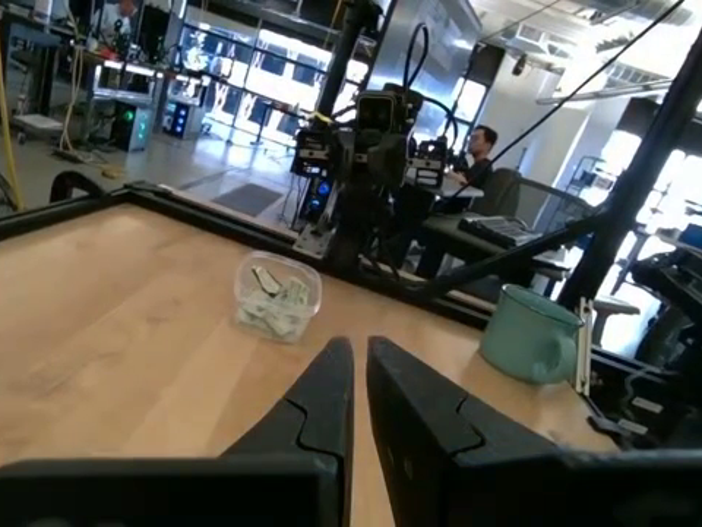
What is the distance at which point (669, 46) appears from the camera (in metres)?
4.579

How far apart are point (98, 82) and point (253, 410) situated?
16.352ft

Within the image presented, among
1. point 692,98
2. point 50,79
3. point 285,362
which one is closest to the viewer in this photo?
point 285,362

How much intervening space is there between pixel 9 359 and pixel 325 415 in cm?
35.3

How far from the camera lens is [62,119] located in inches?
167.27

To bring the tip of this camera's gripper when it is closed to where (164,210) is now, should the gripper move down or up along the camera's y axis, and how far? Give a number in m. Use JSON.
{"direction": "up", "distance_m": 0.106}

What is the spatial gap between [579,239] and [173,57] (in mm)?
5035

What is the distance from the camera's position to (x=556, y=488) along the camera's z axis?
0.126 feet

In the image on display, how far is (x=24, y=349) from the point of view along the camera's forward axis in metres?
0.335

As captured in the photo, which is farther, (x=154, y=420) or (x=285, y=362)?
(x=285, y=362)

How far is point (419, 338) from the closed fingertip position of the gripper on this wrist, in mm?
544

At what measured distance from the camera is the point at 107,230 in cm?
60.2

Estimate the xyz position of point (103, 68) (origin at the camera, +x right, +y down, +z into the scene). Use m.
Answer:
(-2.404, -1.894, 4.396)

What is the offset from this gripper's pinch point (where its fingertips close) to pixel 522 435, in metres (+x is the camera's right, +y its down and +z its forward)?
(0.022, 0.003, -0.046)

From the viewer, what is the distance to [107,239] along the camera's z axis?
57.7 cm

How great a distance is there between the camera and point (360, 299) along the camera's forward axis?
0.700 m

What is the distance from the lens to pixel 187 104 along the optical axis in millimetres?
4952

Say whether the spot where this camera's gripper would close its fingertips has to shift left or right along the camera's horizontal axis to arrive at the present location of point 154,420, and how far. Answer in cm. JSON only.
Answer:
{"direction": "left", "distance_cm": 14.0}

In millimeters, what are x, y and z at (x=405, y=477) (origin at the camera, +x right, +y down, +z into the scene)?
(9, 35, 78)

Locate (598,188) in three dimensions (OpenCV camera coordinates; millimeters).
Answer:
(2459, -750, 4928)

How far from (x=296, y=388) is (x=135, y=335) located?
37.8cm

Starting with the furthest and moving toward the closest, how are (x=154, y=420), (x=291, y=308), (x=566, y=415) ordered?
1. (x=566, y=415)
2. (x=291, y=308)
3. (x=154, y=420)

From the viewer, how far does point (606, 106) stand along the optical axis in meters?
4.876

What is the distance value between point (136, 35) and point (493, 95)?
3.635 m

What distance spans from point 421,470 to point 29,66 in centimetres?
529.3

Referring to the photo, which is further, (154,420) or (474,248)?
(474,248)

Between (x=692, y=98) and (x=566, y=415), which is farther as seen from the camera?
(x=692, y=98)
